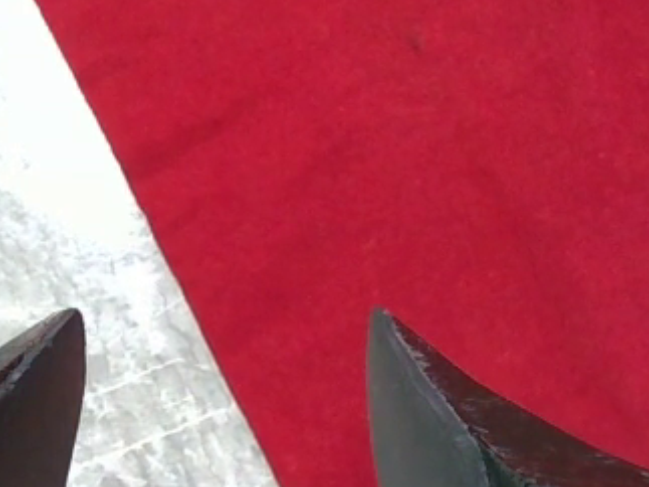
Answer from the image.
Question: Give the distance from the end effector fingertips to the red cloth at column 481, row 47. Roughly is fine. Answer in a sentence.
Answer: Distance is 18 centimetres.

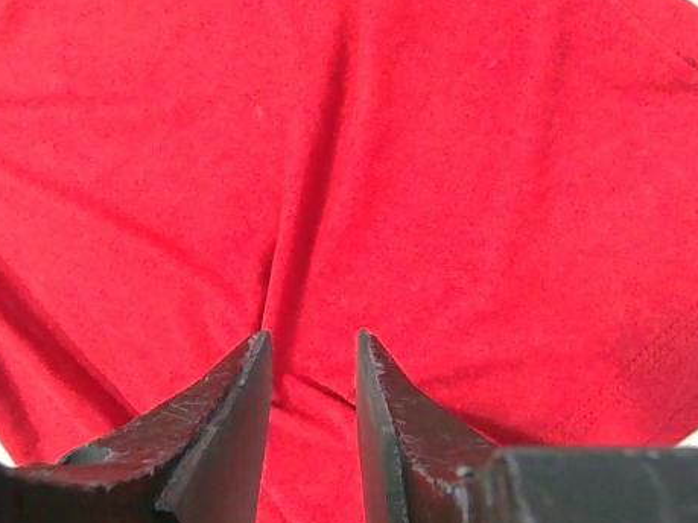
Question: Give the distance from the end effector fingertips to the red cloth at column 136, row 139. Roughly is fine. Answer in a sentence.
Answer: Distance is 19 centimetres.

